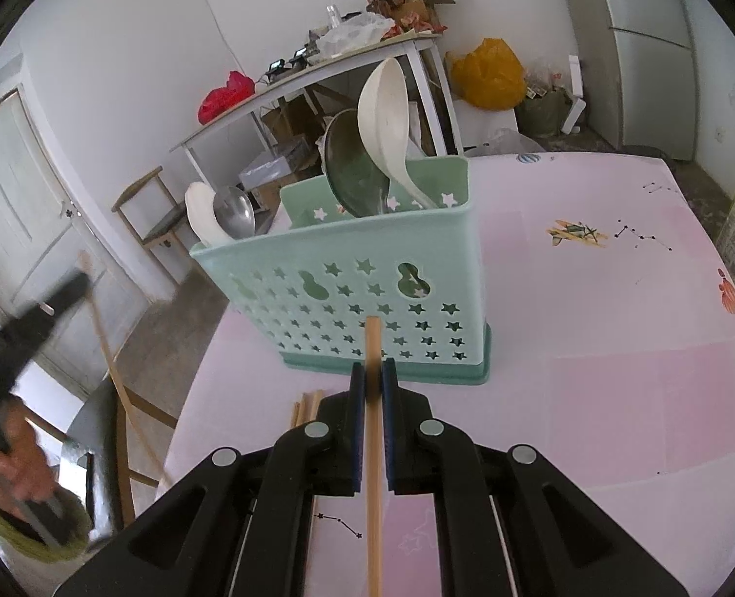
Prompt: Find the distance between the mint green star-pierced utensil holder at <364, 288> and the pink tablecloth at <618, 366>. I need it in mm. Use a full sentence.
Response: The distance from the mint green star-pierced utensil holder at <364, 288> to the pink tablecloth at <618, 366> is 194 mm.

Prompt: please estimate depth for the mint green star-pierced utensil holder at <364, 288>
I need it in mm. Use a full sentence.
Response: Looking through the camera, the mint green star-pierced utensil holder at <364, 288> is about 158 mm away.

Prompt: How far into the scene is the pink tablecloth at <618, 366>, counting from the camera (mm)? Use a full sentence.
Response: The distance from the camera to the pink tablecloth at <618, 366> is 160 mm.

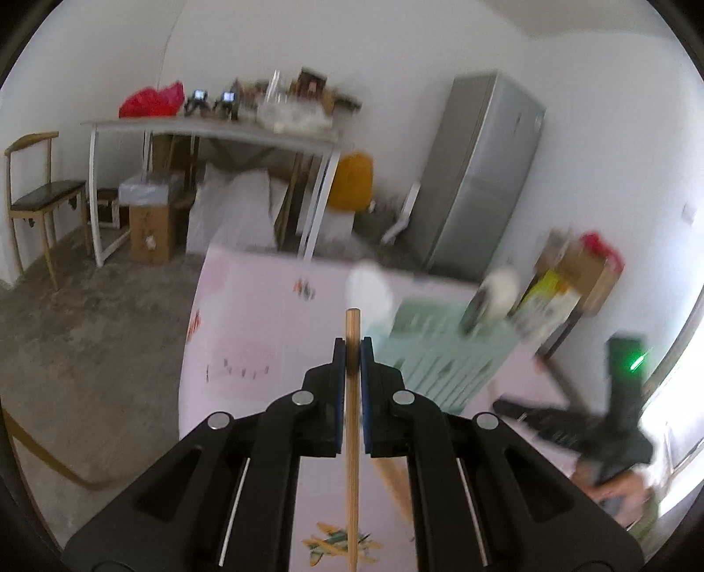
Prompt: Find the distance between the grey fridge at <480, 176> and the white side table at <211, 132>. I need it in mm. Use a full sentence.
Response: The distance from the grey fridge at <480, 176> to the white side table at <211, 132> is 1680 mm.

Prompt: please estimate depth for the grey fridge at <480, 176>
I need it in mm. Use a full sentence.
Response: Looking through the camera, the grey fridge at <480, 176> is about 1665 mm away.

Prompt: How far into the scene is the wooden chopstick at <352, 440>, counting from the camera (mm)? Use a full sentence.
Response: The distance from the camera to the wooden chopstick at <352, 440> is 107 mm.

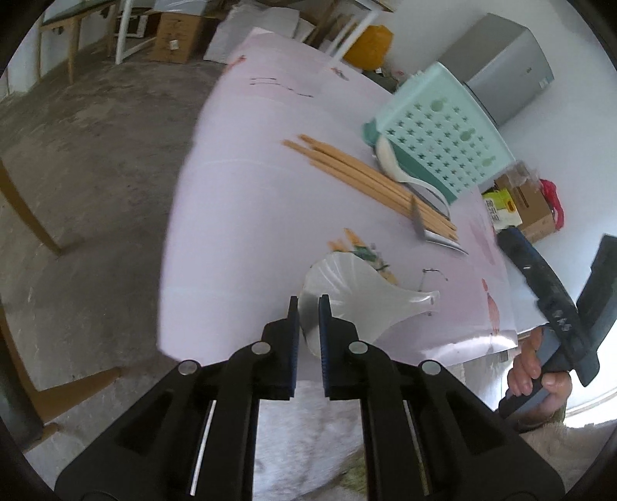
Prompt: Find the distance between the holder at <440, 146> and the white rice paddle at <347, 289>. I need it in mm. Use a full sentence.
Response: The distance from the holder at <440, 146> to the white rice paddle at <347, 289> is 240 mm.

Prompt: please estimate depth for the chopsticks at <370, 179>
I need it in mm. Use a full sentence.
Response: Looking through the camera, the chopsticks at <370, 179> are about 230 mm away.

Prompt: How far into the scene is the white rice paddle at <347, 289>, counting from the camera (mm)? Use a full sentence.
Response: The distance from the camera to the white rice paddle at <347, 289> is 142 mm.

